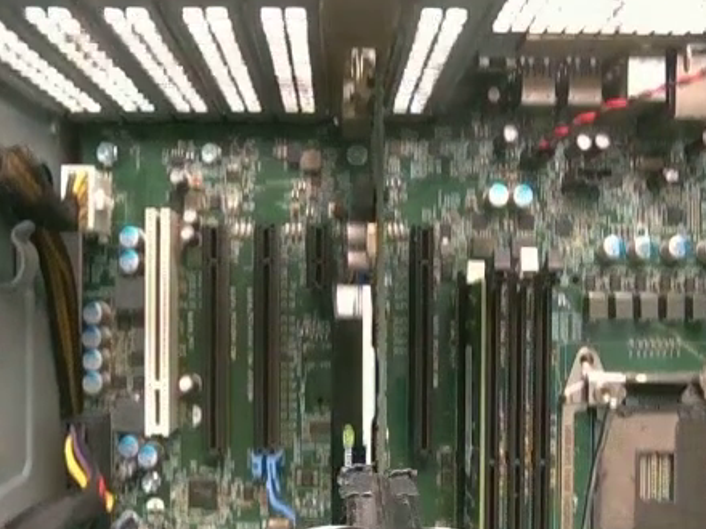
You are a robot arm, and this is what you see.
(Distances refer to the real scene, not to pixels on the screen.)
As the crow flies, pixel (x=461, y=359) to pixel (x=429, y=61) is 5 inches.
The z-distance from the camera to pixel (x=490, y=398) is 10 inches.
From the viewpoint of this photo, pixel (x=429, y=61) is 8 inches away.
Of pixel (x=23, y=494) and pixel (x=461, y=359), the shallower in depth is pixel (x=23, y=494).
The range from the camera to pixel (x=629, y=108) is 10 inches.
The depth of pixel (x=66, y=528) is 7 inches.
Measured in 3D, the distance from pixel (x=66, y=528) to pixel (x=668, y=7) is 10 inches.
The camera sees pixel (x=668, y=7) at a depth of 8 inches.
